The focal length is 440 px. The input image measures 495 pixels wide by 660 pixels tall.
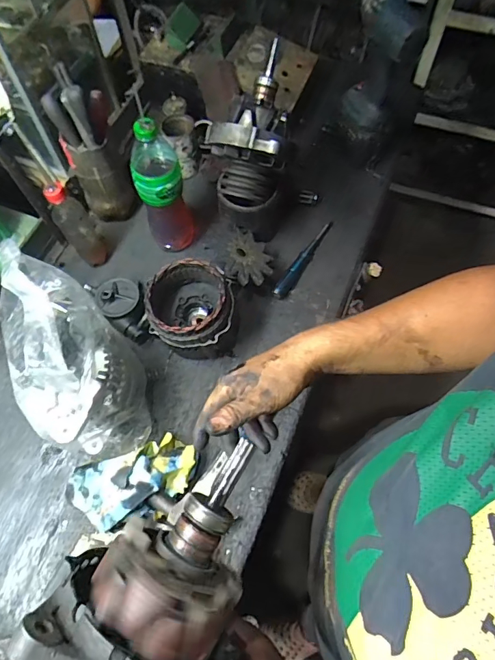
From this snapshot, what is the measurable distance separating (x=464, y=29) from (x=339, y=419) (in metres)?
1.228

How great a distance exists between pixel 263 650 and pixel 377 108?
0.836 m

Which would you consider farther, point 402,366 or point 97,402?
point 97,402

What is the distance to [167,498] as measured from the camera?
25.65 inches

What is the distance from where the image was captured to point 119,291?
0.768 m

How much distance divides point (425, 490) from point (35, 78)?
36.21 inches

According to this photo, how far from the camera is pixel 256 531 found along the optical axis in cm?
65.8

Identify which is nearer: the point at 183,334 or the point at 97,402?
the point at 97,402

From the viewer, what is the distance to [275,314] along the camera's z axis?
81.1cm

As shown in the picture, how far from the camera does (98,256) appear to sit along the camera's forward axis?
33.46 inches

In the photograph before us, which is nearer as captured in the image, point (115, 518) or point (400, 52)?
point (115, 518)

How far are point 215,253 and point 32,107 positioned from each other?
0.442 metres

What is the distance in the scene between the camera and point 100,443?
25.74 inches

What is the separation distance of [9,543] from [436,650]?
0.635 meters

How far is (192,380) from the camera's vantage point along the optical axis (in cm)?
76.2

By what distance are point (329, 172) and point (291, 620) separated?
1220 mm

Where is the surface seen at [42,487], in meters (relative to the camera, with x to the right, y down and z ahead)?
(-0.328, 0.251, 0.691)

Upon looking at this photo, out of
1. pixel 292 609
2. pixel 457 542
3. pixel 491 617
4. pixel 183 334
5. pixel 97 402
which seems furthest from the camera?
pixel 292 609

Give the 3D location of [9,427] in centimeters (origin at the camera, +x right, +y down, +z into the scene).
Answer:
(-40.1, 16.5, 73.0)

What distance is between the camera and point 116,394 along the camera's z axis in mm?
622

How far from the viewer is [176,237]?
0.850 meters

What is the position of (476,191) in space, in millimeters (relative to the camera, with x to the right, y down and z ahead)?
(873, -527, 1710)

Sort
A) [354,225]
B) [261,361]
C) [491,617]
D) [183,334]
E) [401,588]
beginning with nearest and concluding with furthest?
1. [491,617]
2. [401,588]
3. [261,361]
4. [183,334]
5. [354,225]
